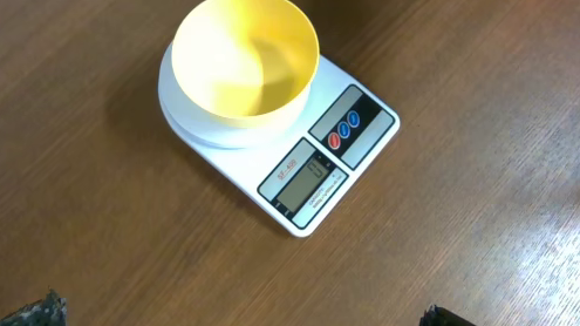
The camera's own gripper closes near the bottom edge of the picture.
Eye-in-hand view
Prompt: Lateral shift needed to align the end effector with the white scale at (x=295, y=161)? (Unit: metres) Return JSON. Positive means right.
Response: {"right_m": 0.044}

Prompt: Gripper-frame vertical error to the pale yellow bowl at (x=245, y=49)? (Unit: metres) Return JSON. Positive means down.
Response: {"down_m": -0.034}

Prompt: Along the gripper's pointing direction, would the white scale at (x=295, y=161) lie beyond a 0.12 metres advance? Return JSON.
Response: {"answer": true}

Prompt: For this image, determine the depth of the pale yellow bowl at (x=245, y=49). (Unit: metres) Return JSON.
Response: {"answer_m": 0.355}

